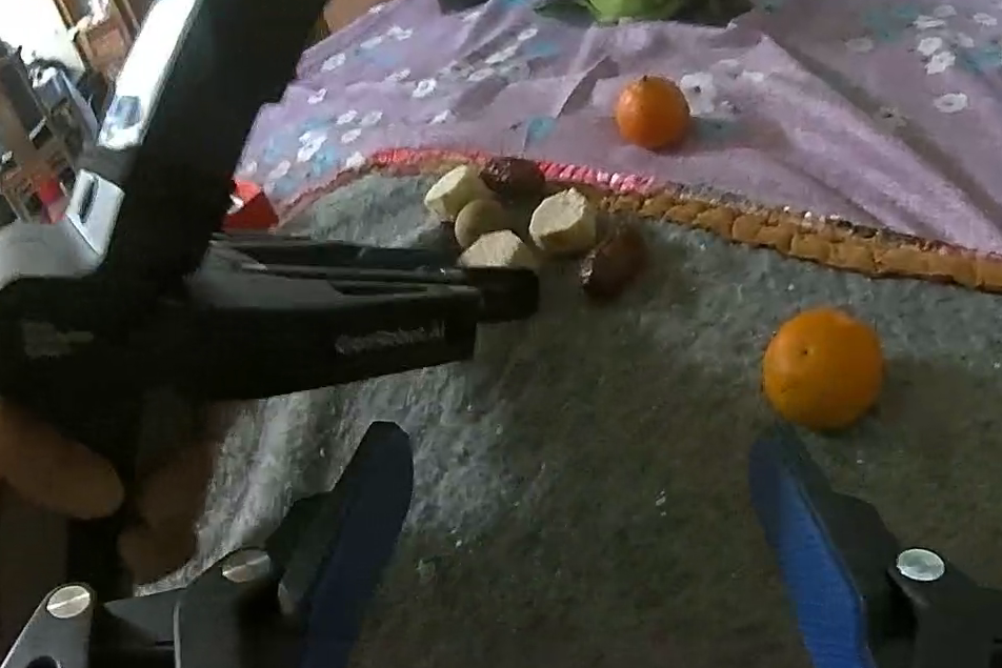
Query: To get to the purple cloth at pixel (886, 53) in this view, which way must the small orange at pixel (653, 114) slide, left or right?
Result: Right.
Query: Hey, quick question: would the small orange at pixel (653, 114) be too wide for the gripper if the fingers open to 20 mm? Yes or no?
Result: Yes.
